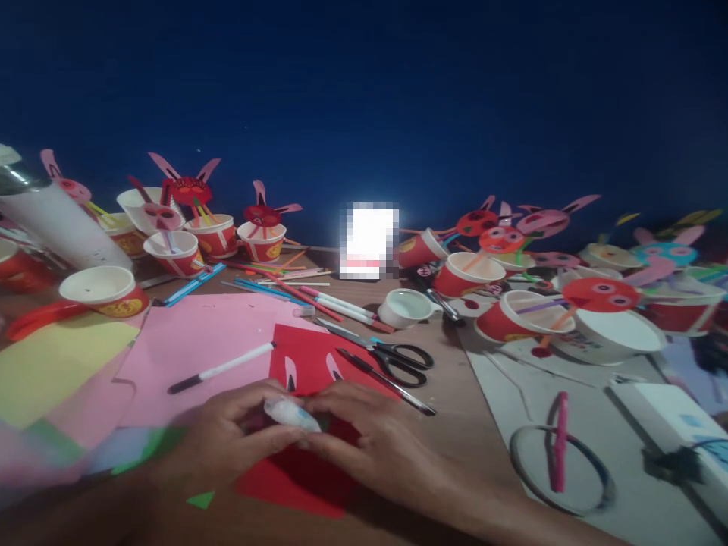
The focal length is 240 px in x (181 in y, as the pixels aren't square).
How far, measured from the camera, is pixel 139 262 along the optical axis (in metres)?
0.339

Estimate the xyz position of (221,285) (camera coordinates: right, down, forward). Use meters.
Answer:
(-0.235, 0.028, 0.353)

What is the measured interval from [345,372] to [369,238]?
11.94 inches

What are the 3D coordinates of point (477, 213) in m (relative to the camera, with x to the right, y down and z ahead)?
(0.160, -0.117, 0.401)

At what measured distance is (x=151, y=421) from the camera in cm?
20.1

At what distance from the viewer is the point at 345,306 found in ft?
1.225

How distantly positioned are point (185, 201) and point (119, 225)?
12.6cm

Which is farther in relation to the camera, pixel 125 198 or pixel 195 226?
pixel 195 226

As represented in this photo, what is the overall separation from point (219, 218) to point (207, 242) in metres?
0.058

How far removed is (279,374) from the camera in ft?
0.911

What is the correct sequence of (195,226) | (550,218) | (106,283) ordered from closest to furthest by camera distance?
(106,283), (195,226), (550,218)

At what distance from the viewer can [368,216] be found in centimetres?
46.9

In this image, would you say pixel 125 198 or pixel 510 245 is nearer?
pixel 125 198

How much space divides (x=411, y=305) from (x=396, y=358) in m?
0.097

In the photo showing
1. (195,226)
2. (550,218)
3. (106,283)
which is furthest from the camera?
(550,218)

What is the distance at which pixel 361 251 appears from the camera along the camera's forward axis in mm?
458

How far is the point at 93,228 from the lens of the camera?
244mm

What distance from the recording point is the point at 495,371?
14.37 inches

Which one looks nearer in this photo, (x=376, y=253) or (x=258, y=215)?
(x=258, y=215)

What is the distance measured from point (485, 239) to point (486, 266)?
0.055m

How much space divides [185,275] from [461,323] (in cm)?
44.8

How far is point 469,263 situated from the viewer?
0.420 m

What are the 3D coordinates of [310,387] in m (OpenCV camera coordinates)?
(-0.064, 0.181, 0.276)
